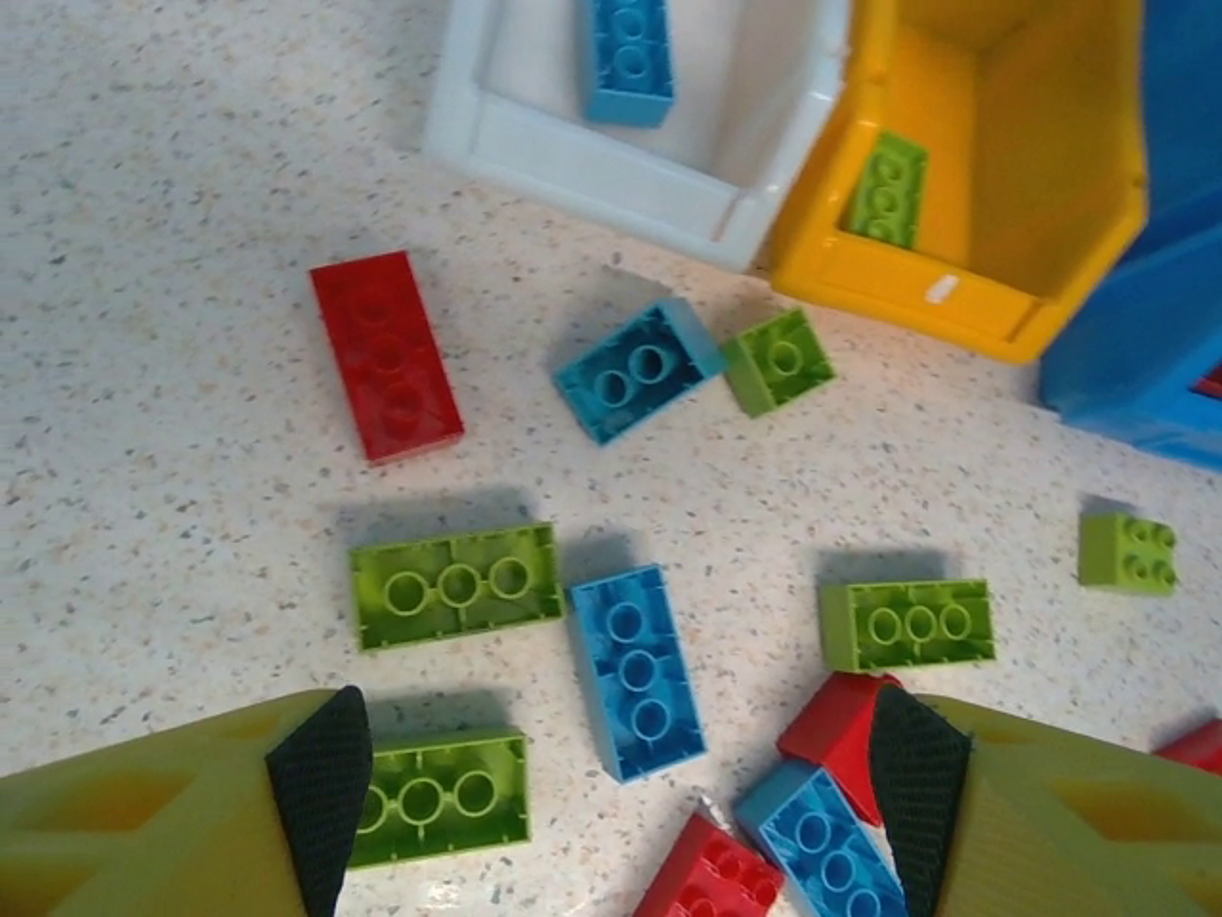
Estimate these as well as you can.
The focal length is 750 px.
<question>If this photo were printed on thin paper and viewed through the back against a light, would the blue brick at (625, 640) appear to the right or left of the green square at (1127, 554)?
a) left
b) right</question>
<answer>b)</answer>
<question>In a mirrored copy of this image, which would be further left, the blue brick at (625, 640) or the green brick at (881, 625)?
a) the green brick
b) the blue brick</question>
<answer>a)</answer>
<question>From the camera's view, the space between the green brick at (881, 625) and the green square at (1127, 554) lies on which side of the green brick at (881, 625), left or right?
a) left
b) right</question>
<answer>b)</answer>
